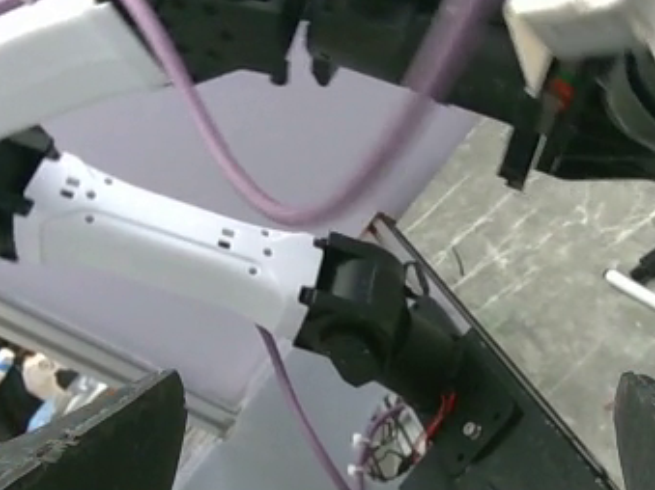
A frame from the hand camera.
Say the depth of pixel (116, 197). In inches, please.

20.5 in.

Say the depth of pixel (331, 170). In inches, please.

33.1 in.

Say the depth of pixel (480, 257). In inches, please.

26.3 in.

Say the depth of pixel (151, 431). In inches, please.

5.3 in.

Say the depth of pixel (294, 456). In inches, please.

28.8 in.

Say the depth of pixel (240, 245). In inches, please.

20.8 in.

